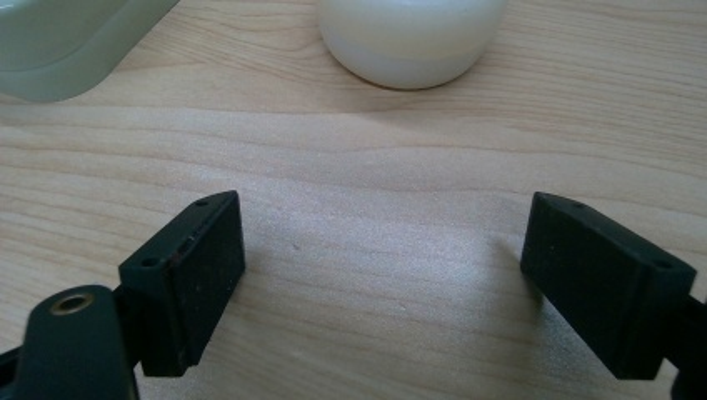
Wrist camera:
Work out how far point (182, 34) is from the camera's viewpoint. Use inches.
5.7
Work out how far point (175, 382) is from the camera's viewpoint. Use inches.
3.3
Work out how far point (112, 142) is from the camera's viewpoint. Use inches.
4.8
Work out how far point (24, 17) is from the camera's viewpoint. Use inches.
4.2
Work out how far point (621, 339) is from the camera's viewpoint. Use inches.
2.5
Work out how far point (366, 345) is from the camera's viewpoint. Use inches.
3.6
